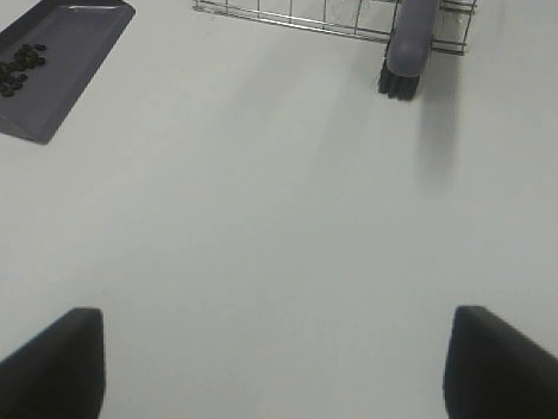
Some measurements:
the brush located at (418, 6) / the dustpan located at (26, 64) distance	36.8 centimetres
range to the dustpan located at (26, 64)	57.3 centimetres
range to the brush located at (418, 6)	46.7 centimetres
point (544, 311) camera range	41.6 centimetres
farther one between point (13, 377) and point (457, 294)	point (457, 294)
straight-line distance point (160, 98) to point (530, 302)	35.7 centimetres
